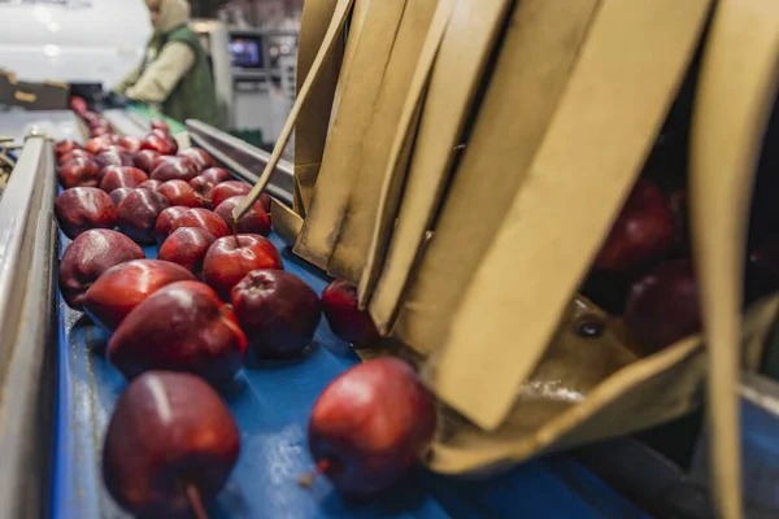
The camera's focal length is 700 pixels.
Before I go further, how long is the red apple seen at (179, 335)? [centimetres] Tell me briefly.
8.4 cm.

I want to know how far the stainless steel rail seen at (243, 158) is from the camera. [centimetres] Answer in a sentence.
The camera is 87.4 cm from the stainless steel rail seen at (243, 158).

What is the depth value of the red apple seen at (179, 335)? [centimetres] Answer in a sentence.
It's roughly 43.1 cm from the lens.

